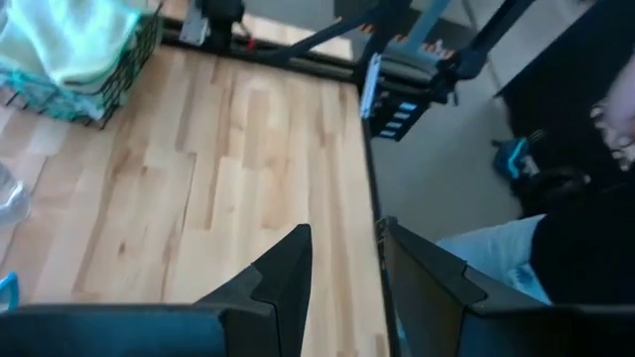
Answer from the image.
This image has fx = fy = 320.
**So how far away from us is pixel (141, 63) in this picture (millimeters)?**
Approx. 658mm.

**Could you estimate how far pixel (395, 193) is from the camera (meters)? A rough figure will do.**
Approx. 1.96m.

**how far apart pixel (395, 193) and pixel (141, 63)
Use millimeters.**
Approx. 1574mm.

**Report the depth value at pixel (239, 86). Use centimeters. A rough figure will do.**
Approx. 74cm.

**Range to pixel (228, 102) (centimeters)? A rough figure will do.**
Approx. 71cm.

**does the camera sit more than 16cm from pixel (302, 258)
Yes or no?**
No.

